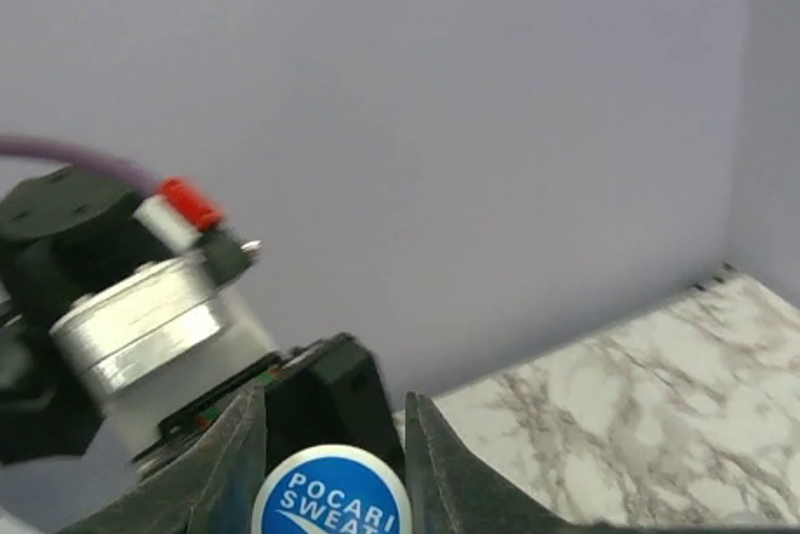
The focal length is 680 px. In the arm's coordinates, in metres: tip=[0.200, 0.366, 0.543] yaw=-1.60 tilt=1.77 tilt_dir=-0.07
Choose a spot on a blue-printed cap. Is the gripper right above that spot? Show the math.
Blue-printed cap: at (333, 510)
Where the gripper would land: below the image
Offset right in the image ≈ 0.003 m
Offset up in the image ≈ -0.039 m, after correcting for the viewing angle (in raw pixels, the point is above the landing spot)
Image right, in the arm's axes = (cos(yaw), sin(yaw)) = (cos(-1.60), sin(-1.60)) = (-0.029, -1.000)
Image up, in the arm's axes = (-sin(yaw), cos(yaw)) = (1.000, -0.029)
Move = offset right × image right + offset up × image up = 0.003 × (-0.029, -1.000) + (-0.039) × (1.000, -0.029) = (-0.039, -0.002) m
Goal = tip + move = (0.200, 0.366) + (-0.039, -0.002) = (0.161, 0.364) m
Distance to move = √((-0.039)² + (-0.002)²) = 0.039 m
Lined up (within 0.02 m)? 0.039 ≥ 0.02, so no
